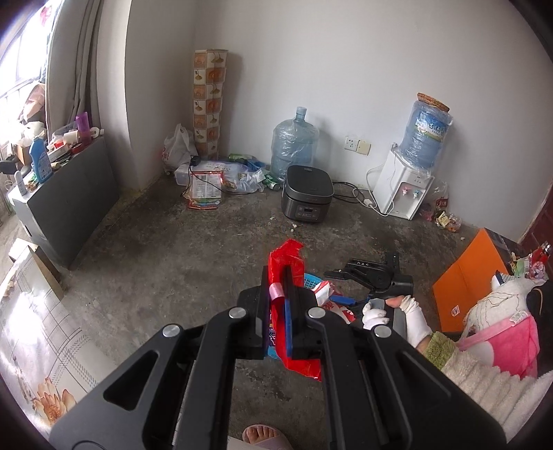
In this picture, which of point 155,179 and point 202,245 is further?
point 155,179

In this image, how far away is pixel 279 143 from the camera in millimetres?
1169

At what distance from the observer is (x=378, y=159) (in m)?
1.31

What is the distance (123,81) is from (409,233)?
6.008ft

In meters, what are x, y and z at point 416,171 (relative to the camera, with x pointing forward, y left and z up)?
(1.033, -0.808, 0.283)

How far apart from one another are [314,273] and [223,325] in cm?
83.1

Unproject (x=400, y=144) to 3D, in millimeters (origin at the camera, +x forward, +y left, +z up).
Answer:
(1135, -779, 483)

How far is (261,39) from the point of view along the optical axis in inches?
37.43

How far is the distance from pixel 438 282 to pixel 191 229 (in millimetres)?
1256

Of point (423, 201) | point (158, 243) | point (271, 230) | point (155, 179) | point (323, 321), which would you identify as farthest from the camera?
point (423, 201)

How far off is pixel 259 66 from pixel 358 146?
0.83 meters

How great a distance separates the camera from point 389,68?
91.3 centimetres

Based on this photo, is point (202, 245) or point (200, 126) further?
point (200, 126)

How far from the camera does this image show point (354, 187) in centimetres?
145.7

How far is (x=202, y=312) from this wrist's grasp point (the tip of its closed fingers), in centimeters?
66.1

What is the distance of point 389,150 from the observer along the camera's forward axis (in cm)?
125.4

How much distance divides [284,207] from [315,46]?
98.7 centimetres

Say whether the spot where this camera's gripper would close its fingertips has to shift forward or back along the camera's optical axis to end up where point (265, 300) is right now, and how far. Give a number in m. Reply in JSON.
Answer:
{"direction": "back", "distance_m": 0.043}

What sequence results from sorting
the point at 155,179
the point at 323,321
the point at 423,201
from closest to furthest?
the point at 323,321, the point at 155,179, the point at 423,201

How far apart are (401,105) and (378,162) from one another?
444 mm

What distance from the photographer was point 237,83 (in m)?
1.16

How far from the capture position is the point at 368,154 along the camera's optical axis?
51.48 inches

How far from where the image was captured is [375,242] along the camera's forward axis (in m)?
1.06

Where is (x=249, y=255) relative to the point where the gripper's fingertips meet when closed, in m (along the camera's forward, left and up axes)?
(0.753, 0.125, -0.114)

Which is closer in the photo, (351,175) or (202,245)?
(202,245)

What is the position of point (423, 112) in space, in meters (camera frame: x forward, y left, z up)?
(0.865, -0.803, 0.599)

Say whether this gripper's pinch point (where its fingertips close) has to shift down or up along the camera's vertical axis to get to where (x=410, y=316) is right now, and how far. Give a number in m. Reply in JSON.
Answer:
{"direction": "down", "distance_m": 0.119}
